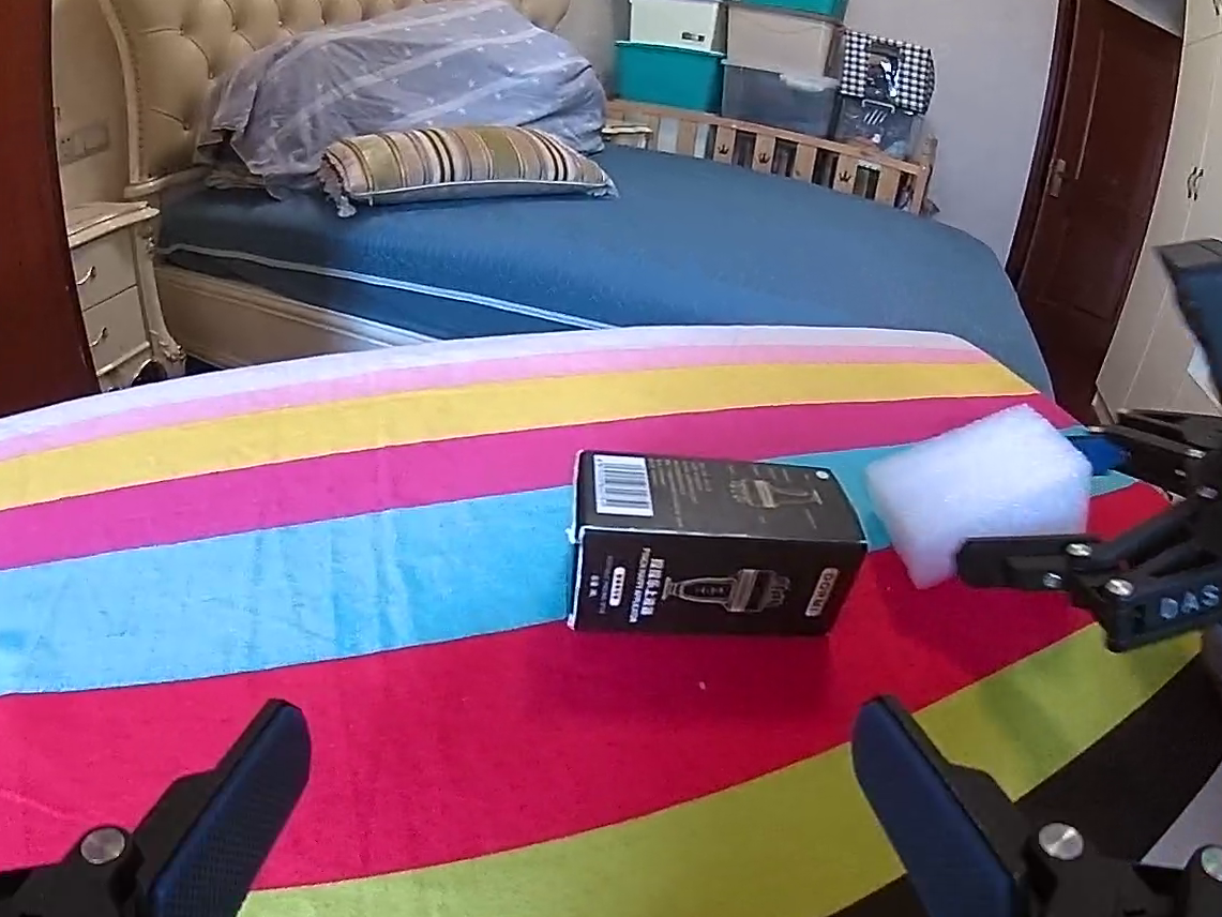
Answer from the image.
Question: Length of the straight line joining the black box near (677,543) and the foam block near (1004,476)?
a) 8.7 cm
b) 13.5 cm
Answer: b)

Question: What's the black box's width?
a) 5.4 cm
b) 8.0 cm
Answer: a)

